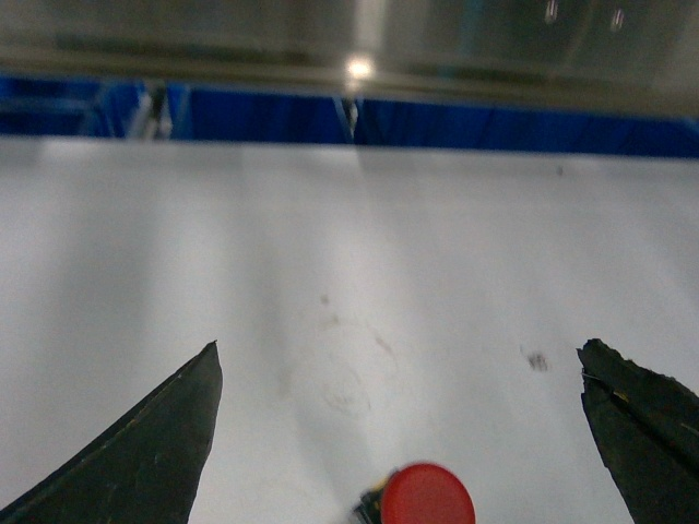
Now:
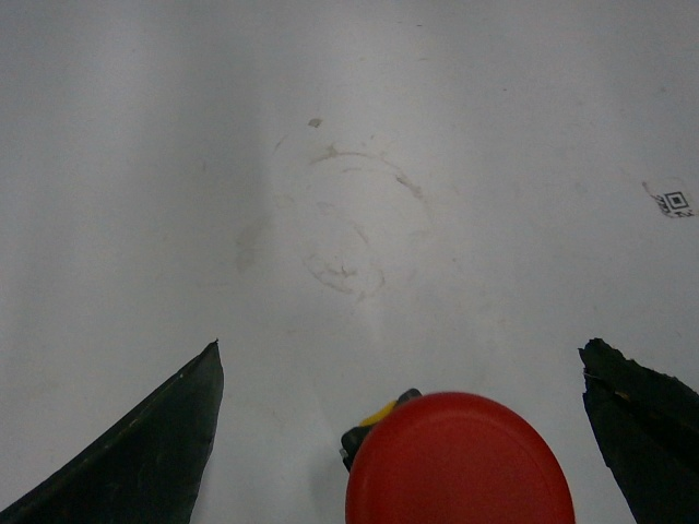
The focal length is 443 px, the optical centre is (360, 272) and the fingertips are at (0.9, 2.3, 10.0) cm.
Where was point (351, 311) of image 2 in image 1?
[350, 425]
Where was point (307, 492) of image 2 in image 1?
out of view
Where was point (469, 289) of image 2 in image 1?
[421, 412]
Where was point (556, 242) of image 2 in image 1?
[472, 383]
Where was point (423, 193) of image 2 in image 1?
[392, 350]
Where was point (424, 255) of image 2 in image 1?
[394, 390]
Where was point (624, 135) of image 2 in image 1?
[508, 318]
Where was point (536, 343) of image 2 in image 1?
[462, 447]
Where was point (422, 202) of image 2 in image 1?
[391, 356]
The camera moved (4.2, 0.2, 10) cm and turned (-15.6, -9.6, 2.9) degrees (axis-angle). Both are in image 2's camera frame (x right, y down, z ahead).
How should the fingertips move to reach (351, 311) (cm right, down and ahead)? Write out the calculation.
Same point in image 1: (350, 425)
Lens distortion: small
Without the rotation = (350, 425) rotated by (15.6, 9.6, -2.9) degrees = (428, 298)
Shift in x = 428 - 351 = 77 px
Pixels from centre = 428 - 360 = 68 px
Depth = (focal length * move right - pixels from centre * move ahead) / shift = (443 * 4.2 - 68 * 10) / 77 = (1860.6 - 680) / 77 = 1180.6 / 77 = 15.3 cm
Right of the camera = (x - centre x) * depth / focal length = (351 - 360) * 15.3 / 443 = -0.3 cm
Down from the camera = (y - centre y) * depth / focal length = (311 - 272) * 15.3 / 443 = 1.3 cm
Offset = (right, down, depth) - fingertips = (-0.3, 1.3, 15.3) - (0.9, 2.3, 10.0) = (-1.2, -1.0, 5.3) cm
If I closed now, would that point be between the fingertips? no
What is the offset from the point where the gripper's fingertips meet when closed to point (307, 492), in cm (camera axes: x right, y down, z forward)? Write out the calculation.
Same point in image 1: out of view, so can't triangulate
Depth by eye: about 13.2 cm
Right of the camera = (x - centre x) * depth / focal length = (307 - 360) * 13.2 / 443 = -1.6 cm
Down from the camera = (y - centre y) * depth / focal length = (492 - 272) * 13.2 / 443 = 6.6 cm
Offset = (right, down, depth) - fingertips = (-1.6, 6.6, 13.2) - (0.9, 2.3, 10.0) = (-2.5, 4.3, 3.2) cm
If I closed now, would that point be between the fingertips? no
